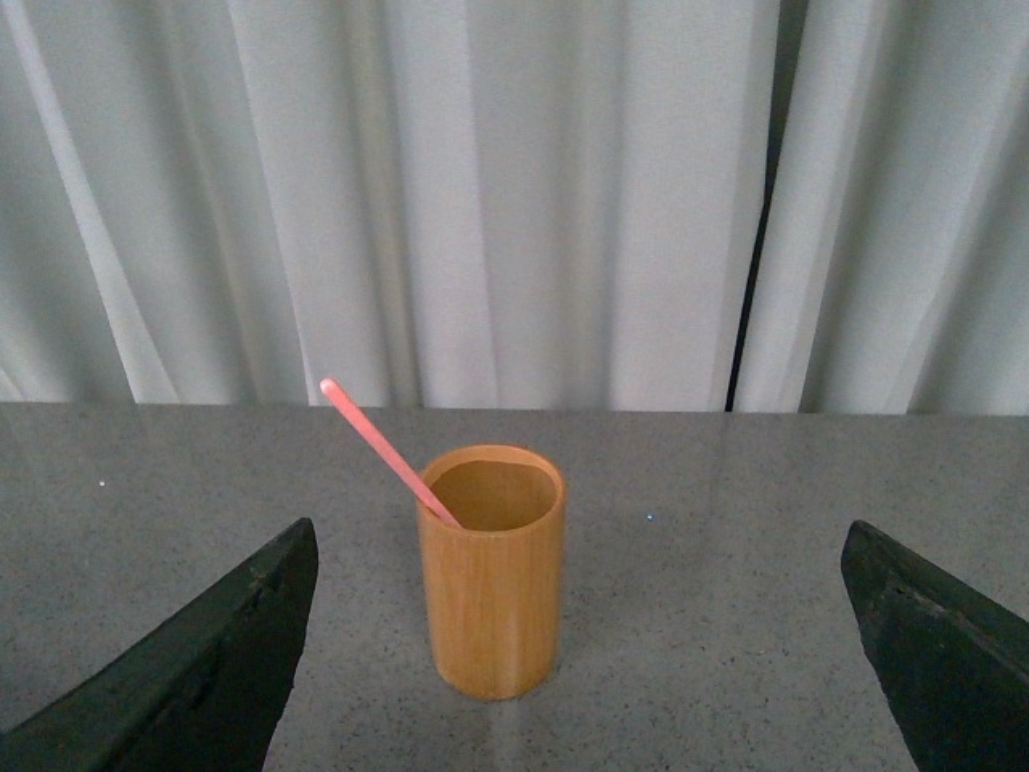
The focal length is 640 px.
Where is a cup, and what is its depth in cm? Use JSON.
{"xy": [491, 571], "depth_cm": 31.9}
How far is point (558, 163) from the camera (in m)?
0.543
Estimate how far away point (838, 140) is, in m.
0.503
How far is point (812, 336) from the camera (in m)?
0.612
